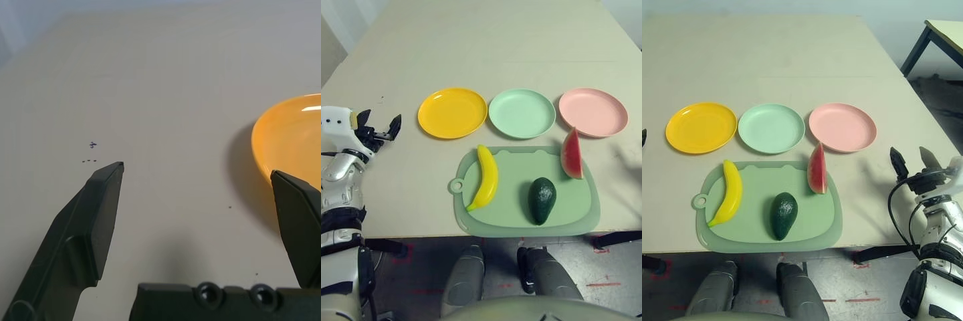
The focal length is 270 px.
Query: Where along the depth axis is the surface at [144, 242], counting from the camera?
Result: 18.1 cm
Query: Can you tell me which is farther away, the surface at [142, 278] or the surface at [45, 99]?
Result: the surface at [45, 99]
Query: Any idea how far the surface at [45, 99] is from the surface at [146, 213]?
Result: 26.3 cm
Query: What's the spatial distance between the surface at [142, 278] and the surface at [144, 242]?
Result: 2.4 cm
